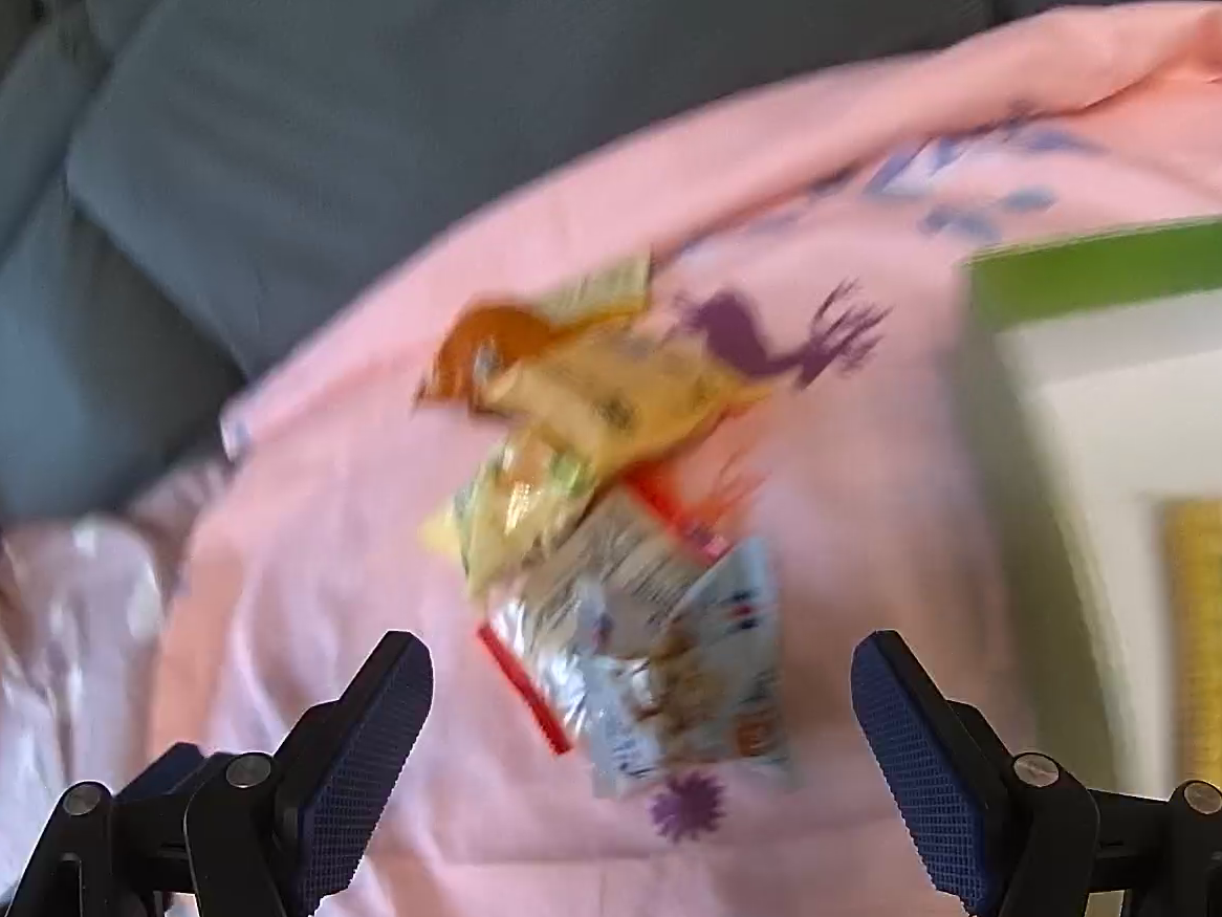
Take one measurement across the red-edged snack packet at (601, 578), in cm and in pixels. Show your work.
Actual size ≈ 9.8 cm
Endpoints: (515, 687), (667, 496)
Size in pixels = √((667 - 515)² + (687 - 496)²) = 244 px
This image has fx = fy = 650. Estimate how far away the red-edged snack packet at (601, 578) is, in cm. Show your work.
Distance from the camera = focal length × actual size / size in pixels = 650 × 9.8 / 244 = 26.1 cm
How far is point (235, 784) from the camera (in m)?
0.06
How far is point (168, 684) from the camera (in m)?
0.33
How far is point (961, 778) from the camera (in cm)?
6.8
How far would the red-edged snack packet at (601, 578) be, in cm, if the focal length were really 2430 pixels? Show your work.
Distance from the camera = focal length × actual size / size in pixels = 2430 × 9.8 / 244 = 97.6 cm
